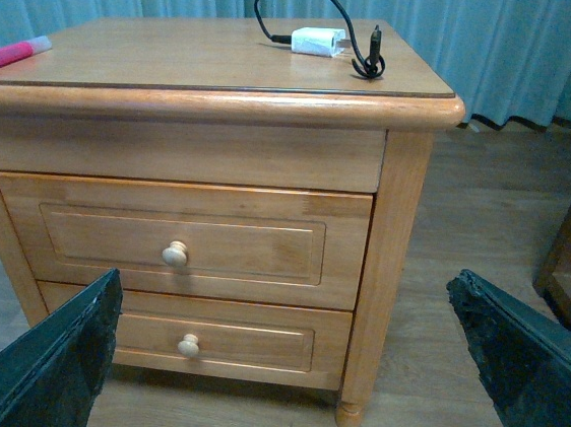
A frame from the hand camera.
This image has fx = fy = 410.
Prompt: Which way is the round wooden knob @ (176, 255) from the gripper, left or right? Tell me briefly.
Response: Should be left.

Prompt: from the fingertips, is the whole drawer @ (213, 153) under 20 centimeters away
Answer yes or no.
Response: No

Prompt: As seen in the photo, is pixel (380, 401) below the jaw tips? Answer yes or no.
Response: Yes.

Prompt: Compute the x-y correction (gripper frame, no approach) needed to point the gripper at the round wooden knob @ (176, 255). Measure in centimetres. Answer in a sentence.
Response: It's 7.8 centimeters left and 18.3 centimeters down in the gripper's frame.

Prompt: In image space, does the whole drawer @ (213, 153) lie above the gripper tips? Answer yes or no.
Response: Yes.

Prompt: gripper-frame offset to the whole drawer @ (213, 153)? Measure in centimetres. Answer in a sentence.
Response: The fingertips will meet the whole drawer @ (213, 153) after a gripper-frame move of 3.8 centimeters left, 8.0 centimeters down and 24.3 centimeters forward.

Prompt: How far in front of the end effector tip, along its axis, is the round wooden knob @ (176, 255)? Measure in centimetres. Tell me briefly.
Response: Close to 23.2 centimeters.

